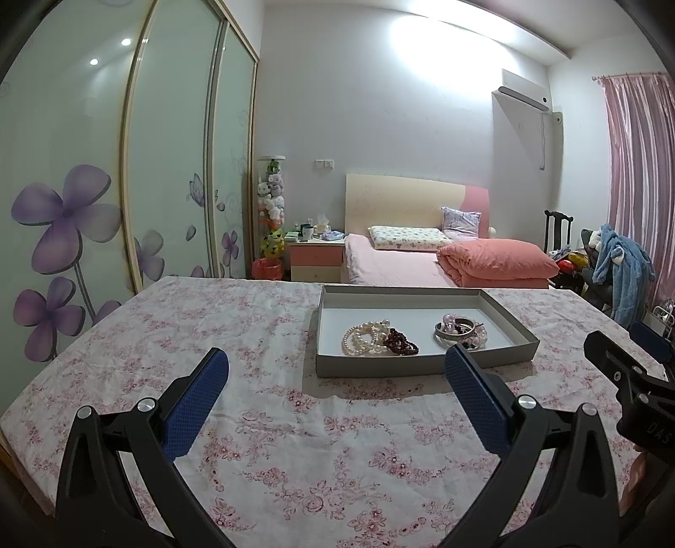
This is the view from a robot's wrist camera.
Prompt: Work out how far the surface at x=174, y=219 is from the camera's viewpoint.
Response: The surface at x=174, y=219 sits about 44.7 in away.

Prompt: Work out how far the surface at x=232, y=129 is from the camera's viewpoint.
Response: The surface at x=232, y=129 sits about 65.9 in away.

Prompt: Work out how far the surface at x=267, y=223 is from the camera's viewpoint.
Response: The surface at x=267, y=223 sits about 87.6 in away.

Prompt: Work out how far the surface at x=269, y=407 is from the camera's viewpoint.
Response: The surface at x=269, y=407 sits about 9.6 in away.

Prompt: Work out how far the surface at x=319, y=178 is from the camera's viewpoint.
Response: The surface at x=319, y=178 sits about 90.2 in away.

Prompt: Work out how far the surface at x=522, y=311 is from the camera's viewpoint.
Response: The surface at x=522, y=311 sits about 17.7 in away.

